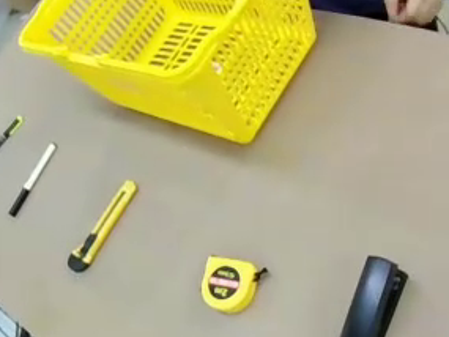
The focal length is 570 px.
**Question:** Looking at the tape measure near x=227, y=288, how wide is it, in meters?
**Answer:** About 0.059 m

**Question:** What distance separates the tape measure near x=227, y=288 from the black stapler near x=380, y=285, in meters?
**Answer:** About 0.177 m

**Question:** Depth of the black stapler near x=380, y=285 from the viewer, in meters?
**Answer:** About 0.502 m

